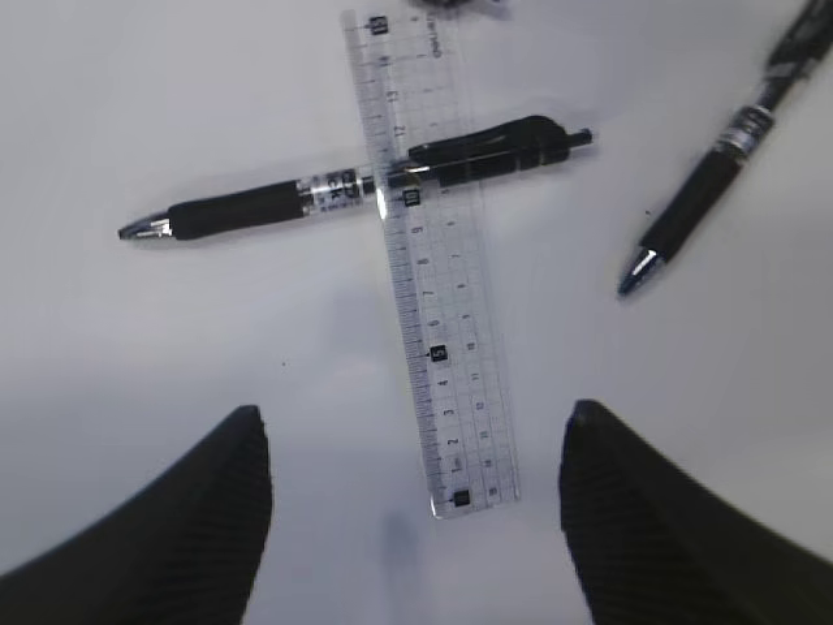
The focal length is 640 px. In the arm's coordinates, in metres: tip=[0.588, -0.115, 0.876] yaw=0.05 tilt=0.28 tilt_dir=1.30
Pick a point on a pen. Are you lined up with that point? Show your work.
Pen: pixel (805, 44)
Where the gripper would land: (383, 323)
Offset right in the picture ≈ 0.138 m
Offset up in the picture ≈ 0.088 m
Picture right, in the arm's axes = (cos(yaw), sin(yaw)) = (cos(0.05), sin(0.05)) = (0.999, 0.050)
Picture up, in the arm's axes = (-sin(yaw), cos(yaw)) = (-0.050, 0.999)
Move = offset right × picture right + offset up × picture up = 0.138 × (0.999, 0.050) + 0.088 × (-0.050, 0.999) = (0.133, 0.095) m
New position = tip + move = (0.588, -0.115) + (0.133, 0.095) = (0.721, -0.020) m
Distance to move = √(0.133² + 0.095²) = 0.163 m
Lined up (within 0.02 m)? 0.163 ≥ 0.02, so no
